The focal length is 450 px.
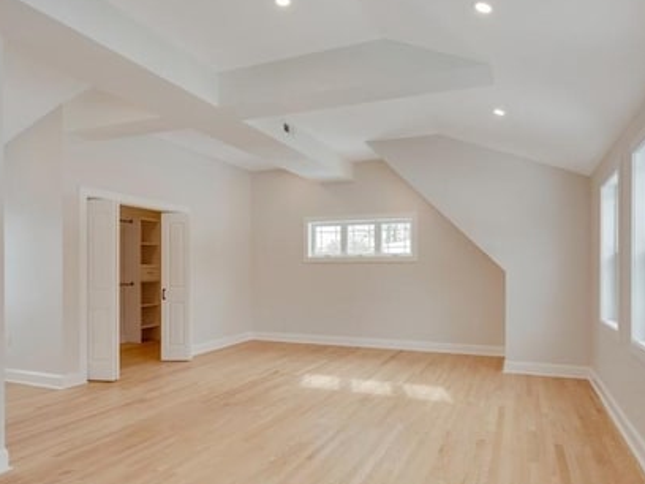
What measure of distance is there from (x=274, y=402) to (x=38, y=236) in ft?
10.6

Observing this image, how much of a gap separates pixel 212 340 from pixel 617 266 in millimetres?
5562

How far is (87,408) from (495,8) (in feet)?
14.9

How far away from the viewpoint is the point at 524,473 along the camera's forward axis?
106 inches

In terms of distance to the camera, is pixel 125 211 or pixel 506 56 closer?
pixel 506 56

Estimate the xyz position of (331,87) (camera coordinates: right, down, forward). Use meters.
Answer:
(0.08, -1.19, 3.55)

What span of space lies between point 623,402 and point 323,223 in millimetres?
5162

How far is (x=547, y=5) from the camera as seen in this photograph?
7.39 ft

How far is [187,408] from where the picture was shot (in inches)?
164

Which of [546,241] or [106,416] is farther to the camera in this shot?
[546,241]

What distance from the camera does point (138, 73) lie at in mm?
3311

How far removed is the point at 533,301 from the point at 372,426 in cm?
289

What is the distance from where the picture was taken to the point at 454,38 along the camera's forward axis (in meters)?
2.94

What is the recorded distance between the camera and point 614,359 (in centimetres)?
381

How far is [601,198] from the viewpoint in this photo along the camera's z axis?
14.6 ft

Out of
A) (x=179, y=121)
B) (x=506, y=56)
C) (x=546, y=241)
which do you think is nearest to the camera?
(x=506, y=56)

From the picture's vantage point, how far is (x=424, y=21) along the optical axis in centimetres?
284

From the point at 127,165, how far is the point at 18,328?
2262 millimetres

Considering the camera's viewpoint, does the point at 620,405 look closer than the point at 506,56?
No

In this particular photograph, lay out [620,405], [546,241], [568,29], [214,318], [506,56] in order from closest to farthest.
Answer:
[568,29], [506,56], [620,405], [546,241], [214,318]

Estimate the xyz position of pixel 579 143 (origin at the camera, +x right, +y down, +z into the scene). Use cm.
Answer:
(246, -93, 418)

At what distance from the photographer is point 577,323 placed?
5107 millimetres

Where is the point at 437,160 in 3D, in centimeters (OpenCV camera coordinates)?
(148, -103, 570)
